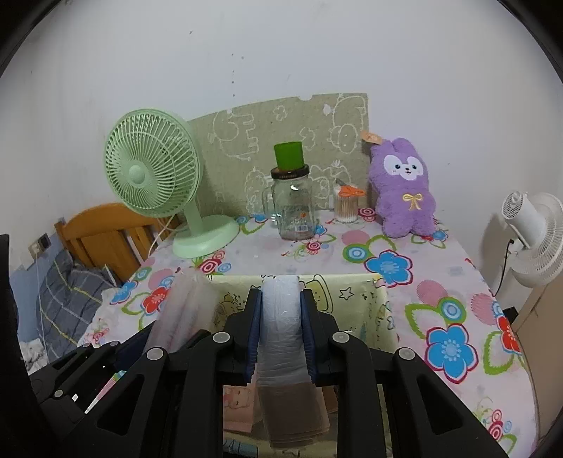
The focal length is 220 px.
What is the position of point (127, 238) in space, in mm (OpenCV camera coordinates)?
(-585, -12, 688)

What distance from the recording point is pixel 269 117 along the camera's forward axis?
437 millimetres

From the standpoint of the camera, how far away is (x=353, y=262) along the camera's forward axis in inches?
13.57

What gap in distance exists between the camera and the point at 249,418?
0.434ft

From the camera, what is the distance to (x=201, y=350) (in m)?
0.069

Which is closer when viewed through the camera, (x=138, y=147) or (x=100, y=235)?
(x=138, y=147)

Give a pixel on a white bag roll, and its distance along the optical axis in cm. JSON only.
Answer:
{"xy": [281, 327], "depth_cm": 10.1}

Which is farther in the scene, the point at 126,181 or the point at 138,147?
the point at 126,181

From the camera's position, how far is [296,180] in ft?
1.218

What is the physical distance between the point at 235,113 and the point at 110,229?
64.7 centimetres

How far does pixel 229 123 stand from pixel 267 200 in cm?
22.2

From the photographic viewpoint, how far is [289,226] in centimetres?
41.2

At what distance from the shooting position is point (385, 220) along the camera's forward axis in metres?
0.389

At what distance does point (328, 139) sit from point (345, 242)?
239 mm

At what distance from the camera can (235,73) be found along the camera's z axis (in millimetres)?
381

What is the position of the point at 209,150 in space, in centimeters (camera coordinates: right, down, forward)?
(-18.0, -23.1, 49.9)

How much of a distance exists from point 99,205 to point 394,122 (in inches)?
39.47

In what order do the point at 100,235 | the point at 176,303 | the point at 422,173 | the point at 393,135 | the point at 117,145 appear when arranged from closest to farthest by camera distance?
the point at 176,303, the point at 117,145, the point at 422,173, the point at 393,135, the point at 100,235
